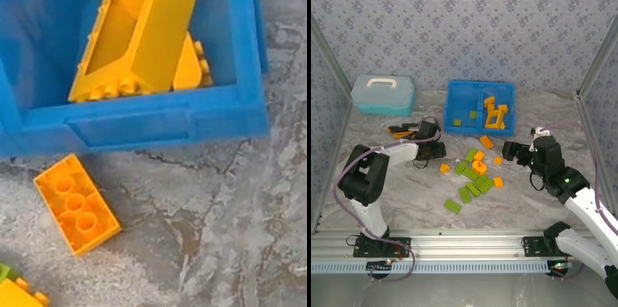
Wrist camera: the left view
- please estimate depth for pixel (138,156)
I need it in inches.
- 15.2 in
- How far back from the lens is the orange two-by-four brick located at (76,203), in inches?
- 14.2 in
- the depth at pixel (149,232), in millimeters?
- 355 mm
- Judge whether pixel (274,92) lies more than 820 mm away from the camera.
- no
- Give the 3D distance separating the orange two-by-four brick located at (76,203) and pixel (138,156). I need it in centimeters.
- 5.4 cm
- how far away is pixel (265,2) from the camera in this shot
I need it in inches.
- 16.7 in
